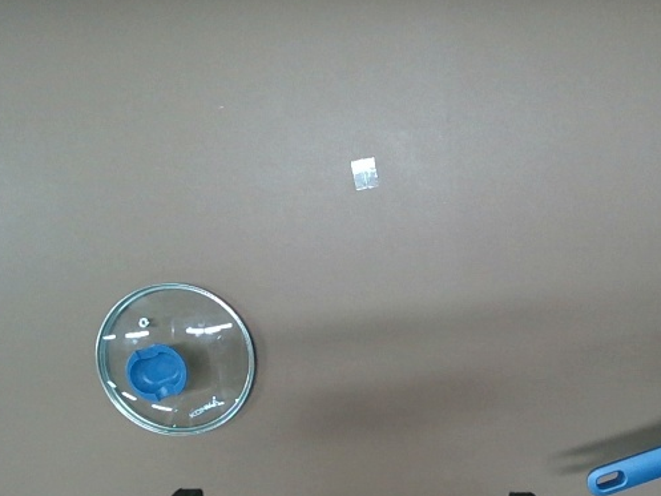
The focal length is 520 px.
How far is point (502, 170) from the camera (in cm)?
53.5
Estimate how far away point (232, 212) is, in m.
0.540
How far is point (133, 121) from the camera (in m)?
0.525
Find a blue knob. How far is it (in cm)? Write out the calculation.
Pixel: (157, 375)
Edges: (129, 381), (185, 363)
Apparent size = √((185 − 129)² + (381 − 363)²) = 59 px
Physical size ≈ 6.1 cm
Distance = focal length × physical size ÷ apparent size = 520 × 6.1 ÷ 59 = 53.8 cm
